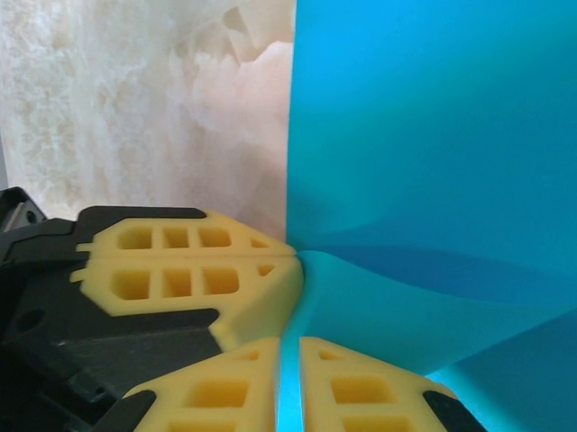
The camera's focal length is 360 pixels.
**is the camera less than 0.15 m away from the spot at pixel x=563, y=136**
Yes

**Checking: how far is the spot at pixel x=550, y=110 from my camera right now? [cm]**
7 cm

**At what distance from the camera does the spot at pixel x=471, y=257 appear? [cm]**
9 cm

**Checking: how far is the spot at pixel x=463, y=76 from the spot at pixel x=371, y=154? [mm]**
29 mm

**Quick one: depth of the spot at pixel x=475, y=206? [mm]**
83 mm

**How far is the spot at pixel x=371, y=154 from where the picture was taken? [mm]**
100 mm

